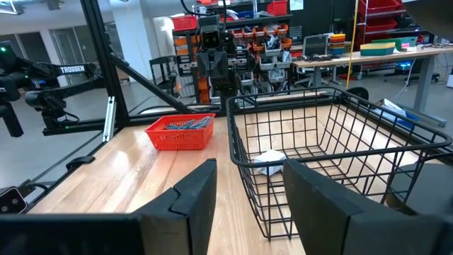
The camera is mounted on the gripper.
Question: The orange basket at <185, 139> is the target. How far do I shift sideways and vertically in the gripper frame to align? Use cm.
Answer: left: 11.0 cm; down: 15.7 cm

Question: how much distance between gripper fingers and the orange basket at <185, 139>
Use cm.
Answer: 44.5 cm

